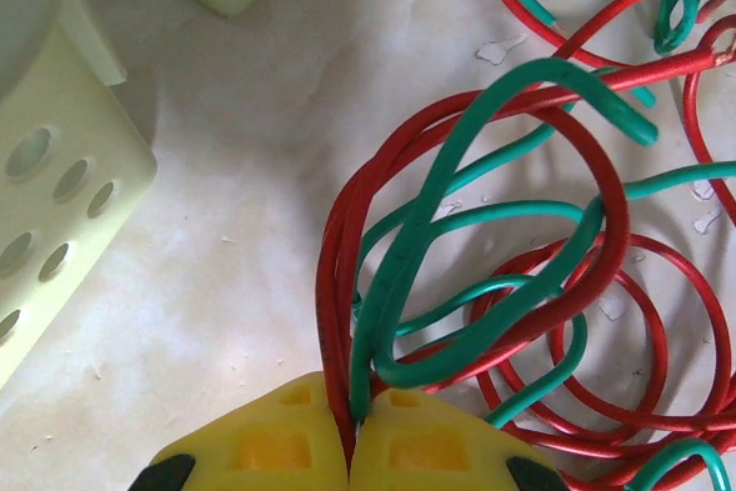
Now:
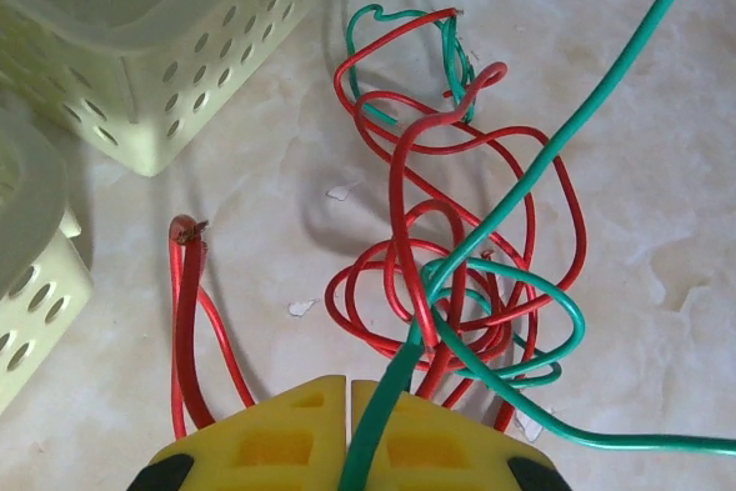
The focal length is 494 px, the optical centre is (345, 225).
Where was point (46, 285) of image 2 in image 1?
[80, 162]
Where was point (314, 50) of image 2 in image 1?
out of view
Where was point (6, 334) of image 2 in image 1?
[24, 234]
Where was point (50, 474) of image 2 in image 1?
[110, 407]
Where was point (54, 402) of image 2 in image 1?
[111, 318]
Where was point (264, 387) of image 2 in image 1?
hidden
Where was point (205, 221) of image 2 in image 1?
[307, 85]
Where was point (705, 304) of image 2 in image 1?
out of view
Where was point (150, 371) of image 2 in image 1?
[232, 287]
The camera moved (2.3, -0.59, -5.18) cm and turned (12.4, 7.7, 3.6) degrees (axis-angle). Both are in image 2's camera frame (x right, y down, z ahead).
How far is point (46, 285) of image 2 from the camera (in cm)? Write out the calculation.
In image 1: (80, 162)
Lens distortion: small
Without the rotation = (80, 162) rotated by (-12.4, -7.7, -3.6) degrees = (-13, 289)
Shift in x = -13 − 46 = -59 px
Pixels from centre = -13 − 345 = -358 px
Depth = (focal length × move right − pixels from centre × move ahead) / shift = (494 × 2.3 − (-358) × (-5.18)) / (-59) = (1136.2 − 1854.44) / (-59) = -718.24 / (-59) = 12.2 cm
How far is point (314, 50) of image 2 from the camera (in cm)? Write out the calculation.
In image 1: out of view, so can't triangulate
Depth ≈ 23.0 cm
